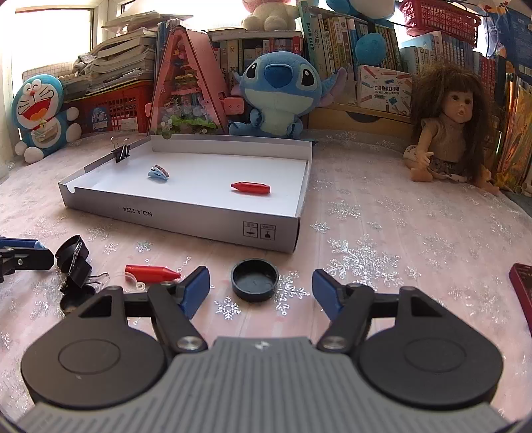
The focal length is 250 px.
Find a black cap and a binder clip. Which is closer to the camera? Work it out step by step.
Black cap: at (253, 278), depth ≈ 17.1 cm
Binder clip: at (120, 152), depth ≈ 34.9 cm
Depths: 17.1 < 34.9
Closer to the camera: black cap
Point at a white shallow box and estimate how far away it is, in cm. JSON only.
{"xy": [209, 196], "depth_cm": 28.1}
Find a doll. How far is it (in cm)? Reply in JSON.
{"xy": [449, 115], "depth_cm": 32.8}
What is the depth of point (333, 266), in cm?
19.2
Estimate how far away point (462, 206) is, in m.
0.281
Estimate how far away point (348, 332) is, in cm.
6.1
